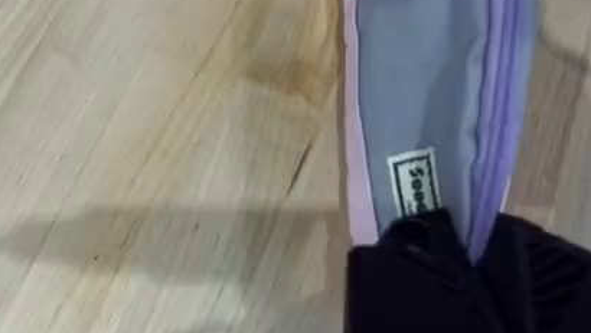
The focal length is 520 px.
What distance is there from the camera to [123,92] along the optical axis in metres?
0.263

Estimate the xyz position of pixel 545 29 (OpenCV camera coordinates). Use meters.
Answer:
(0.150, -0.082, 0.307)

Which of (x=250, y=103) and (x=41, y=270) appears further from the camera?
(x=250, y=103)

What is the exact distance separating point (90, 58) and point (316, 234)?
0.457 feet

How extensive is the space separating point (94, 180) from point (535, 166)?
0.229 m

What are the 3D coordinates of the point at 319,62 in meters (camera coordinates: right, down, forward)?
(0.013, -0.055, 0.281)

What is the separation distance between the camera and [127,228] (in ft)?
0.812

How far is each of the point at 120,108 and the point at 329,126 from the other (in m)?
0.102

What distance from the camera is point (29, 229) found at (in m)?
0.242

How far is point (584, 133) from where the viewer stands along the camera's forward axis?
293 mm

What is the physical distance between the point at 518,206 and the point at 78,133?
0.743ft

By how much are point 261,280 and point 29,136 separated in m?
0.126

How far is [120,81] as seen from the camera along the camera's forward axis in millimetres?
264

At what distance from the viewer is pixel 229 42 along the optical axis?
0.908ft

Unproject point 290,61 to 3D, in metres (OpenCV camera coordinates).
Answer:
(-0.002, -0.055, 0.279)

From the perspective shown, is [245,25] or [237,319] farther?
[245,25]

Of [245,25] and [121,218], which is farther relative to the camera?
[245,25]

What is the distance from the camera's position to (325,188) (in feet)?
0.867

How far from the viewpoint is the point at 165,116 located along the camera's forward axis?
263mm

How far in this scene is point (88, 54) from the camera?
0.265 meters

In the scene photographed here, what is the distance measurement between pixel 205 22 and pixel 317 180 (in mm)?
100
